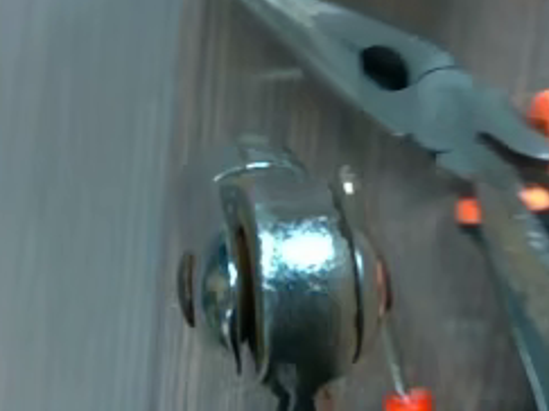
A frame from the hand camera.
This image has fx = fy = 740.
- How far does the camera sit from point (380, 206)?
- Approximately 16.6 centimetres
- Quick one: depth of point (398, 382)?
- Approximately 16.8 centimetres
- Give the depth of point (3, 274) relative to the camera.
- Approximately 17.0 centimetres
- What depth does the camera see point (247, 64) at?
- Approximately 16.4 centimetres
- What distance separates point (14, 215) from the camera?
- Approximately 16.8 centimetres
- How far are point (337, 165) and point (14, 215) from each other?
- Approximately 7.5 centimetres
